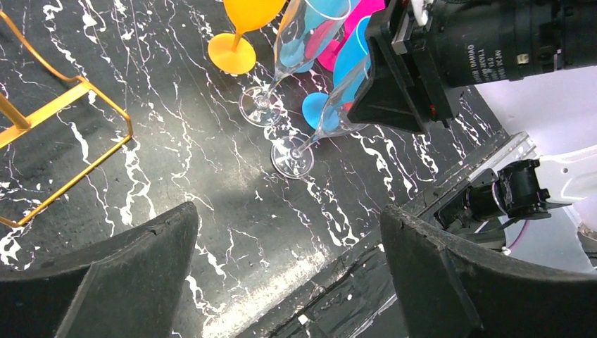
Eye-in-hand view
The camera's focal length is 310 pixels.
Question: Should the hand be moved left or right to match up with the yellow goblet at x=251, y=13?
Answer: That's left.

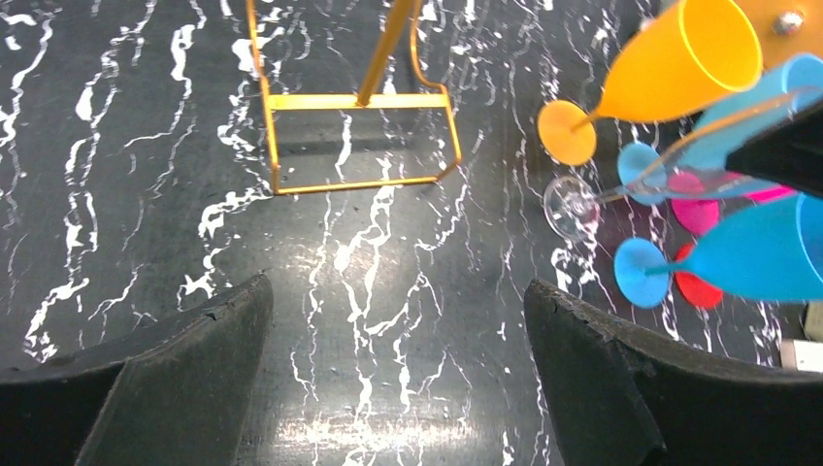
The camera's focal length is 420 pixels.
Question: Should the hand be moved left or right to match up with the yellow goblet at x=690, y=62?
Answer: That's right.

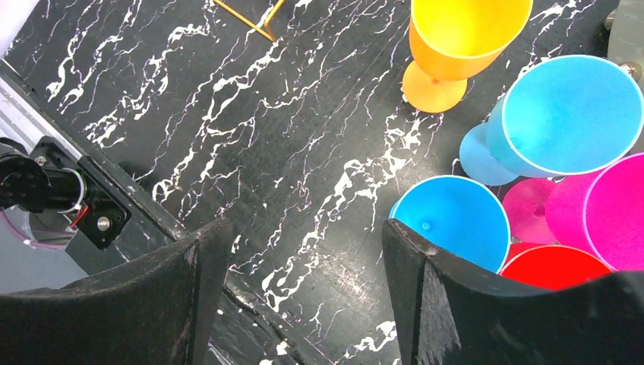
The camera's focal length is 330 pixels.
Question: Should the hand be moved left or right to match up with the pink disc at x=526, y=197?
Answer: That's right.

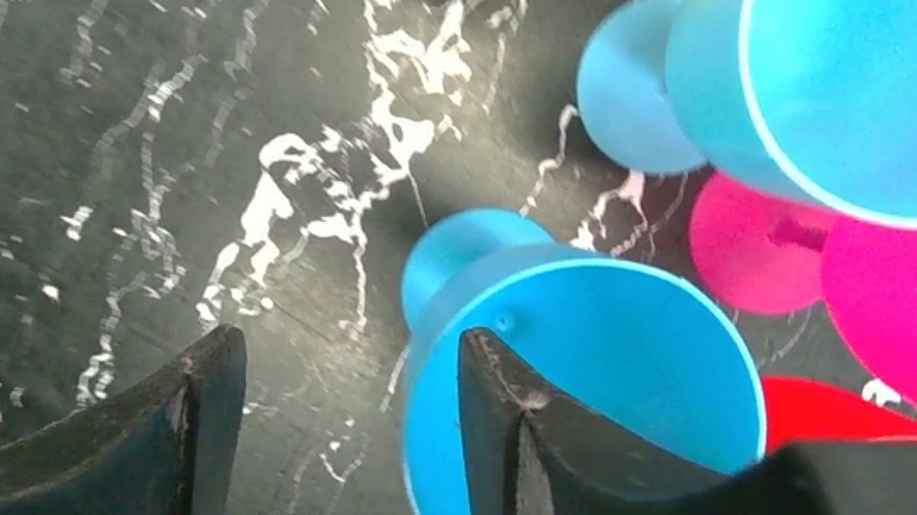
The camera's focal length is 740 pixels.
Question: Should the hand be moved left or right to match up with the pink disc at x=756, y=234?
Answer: That's right.

